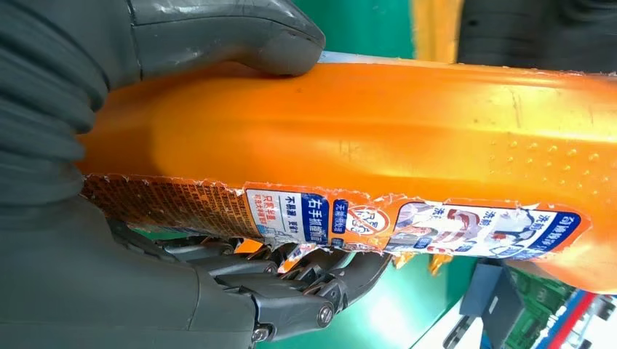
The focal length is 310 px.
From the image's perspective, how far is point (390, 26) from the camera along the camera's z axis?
32.9cm

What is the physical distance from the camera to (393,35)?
1.106 ft

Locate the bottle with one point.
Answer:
[407,139]

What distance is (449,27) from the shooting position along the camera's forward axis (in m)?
0.374
